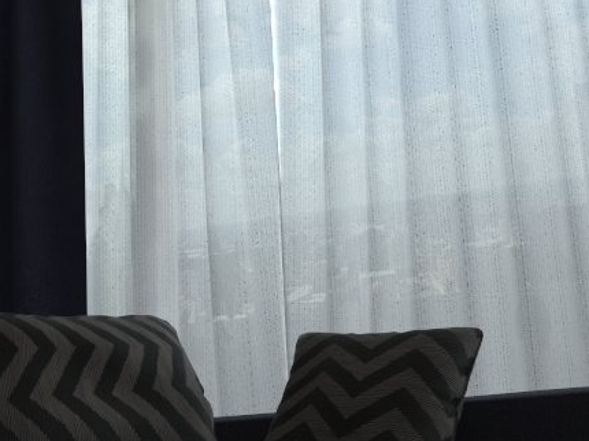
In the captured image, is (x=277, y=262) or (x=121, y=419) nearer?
(x=121, y=419)

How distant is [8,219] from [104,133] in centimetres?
40

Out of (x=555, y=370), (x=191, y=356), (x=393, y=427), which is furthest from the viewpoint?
(x=191, y=356)

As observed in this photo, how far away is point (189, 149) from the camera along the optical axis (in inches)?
139

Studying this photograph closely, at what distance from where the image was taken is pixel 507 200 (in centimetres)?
306

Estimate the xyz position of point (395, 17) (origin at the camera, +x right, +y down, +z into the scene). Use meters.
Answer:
(0.28, -0.56, 3.33)

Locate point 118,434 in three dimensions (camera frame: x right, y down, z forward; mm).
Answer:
(-325, 392, 2358)

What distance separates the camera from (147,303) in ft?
11.4

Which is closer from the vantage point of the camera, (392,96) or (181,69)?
(392,96)

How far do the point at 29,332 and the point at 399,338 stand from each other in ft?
2.37

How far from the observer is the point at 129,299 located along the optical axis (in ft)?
11.7

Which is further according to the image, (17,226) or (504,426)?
(17,226)

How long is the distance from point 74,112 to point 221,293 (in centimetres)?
74

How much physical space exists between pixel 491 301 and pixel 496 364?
0.51 ft

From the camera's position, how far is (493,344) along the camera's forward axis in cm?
308

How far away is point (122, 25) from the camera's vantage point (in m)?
3.73

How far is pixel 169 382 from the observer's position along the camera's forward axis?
2.50 m

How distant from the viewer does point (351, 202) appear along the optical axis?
3.29 metres

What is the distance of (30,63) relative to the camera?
372cm

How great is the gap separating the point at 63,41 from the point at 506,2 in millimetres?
1377

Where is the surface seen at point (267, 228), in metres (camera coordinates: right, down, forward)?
(-0.07, 0.02, 3.37)

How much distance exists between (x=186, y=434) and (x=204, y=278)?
105 cm

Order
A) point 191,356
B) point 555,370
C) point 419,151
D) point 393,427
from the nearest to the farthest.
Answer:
point 393,427, point 555,370, point 419,151, point 191,356
